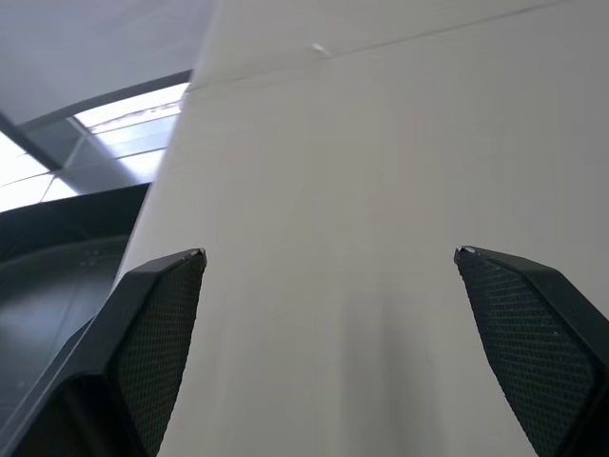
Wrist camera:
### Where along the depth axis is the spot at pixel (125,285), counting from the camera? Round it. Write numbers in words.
Seven centimetres.

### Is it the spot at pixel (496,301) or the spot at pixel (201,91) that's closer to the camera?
The spot at pixel (496,301).

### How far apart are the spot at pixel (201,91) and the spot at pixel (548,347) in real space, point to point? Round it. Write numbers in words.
Thirty-five centimetres.

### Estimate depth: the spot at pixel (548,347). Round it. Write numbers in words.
Seven centimetres.

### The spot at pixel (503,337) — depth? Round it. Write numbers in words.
Eight centimetres.

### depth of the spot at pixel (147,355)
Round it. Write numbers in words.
Seven centimetres.

